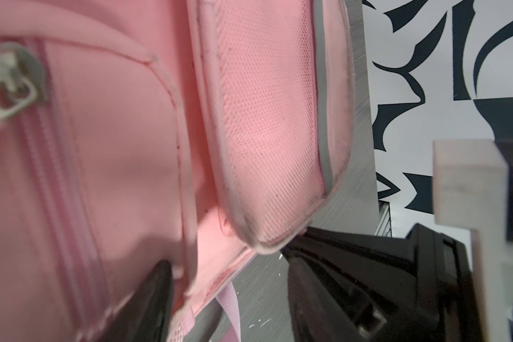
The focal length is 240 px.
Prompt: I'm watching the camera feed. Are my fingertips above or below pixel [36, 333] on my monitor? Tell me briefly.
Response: The fingertips appear above pixel [36, 333] in the frame.

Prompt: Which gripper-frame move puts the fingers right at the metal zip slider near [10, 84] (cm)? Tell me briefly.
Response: Estimate: 5.2 cm left, 7.4 cm up and 0.3 cm back.

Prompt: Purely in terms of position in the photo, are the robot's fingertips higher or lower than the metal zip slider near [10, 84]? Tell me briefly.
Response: The robot's fingertips are lower in the photo.

